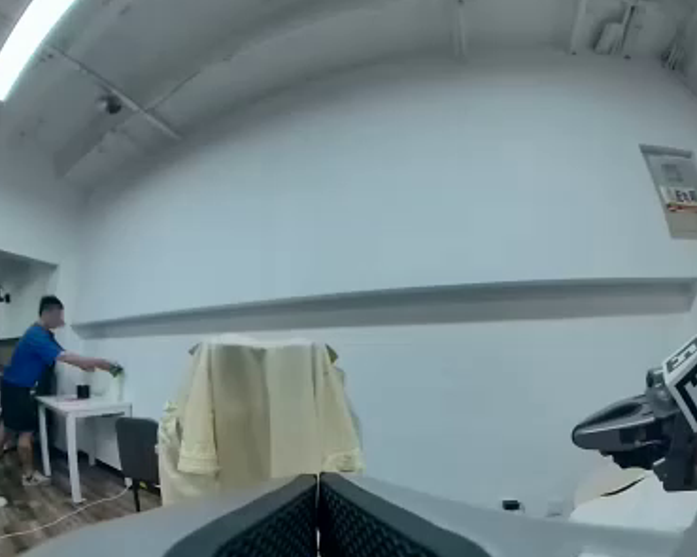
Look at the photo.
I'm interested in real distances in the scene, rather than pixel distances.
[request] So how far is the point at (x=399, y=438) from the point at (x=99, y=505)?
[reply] 2.27 metres
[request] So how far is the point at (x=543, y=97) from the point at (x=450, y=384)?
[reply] 1.69 metres
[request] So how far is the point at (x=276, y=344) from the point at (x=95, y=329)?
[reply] 3.03 metres
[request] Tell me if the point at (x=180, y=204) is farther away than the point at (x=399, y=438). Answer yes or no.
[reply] yes
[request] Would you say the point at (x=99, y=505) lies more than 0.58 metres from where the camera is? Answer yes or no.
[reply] yes
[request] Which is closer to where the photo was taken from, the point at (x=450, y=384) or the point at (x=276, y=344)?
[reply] the point at (x=276, y=344)
